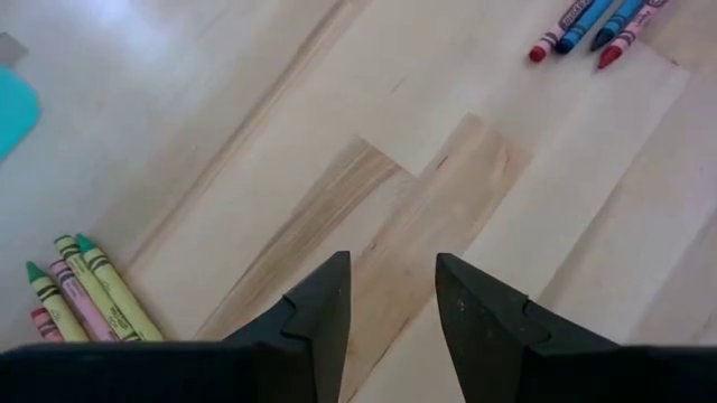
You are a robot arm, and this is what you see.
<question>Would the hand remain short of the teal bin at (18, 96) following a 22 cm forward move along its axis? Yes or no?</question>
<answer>No</answer>
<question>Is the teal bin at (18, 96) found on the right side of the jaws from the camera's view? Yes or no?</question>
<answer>No</answer>
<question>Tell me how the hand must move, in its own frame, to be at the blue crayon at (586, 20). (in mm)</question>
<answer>Right 116 mm; up 84 mm; forward 129 mm</answer>
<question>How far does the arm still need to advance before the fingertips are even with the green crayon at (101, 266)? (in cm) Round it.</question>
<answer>7 cm</answer>
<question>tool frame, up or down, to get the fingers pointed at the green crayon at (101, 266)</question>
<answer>Down</answer>
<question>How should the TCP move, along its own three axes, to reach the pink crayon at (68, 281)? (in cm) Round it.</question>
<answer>Left 17 cm; down 5 cm; forward 7 cm</answer>
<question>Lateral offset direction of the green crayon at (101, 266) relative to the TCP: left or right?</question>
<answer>Left</answer>
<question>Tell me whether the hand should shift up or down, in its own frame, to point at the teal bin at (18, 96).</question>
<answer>Up</answer>
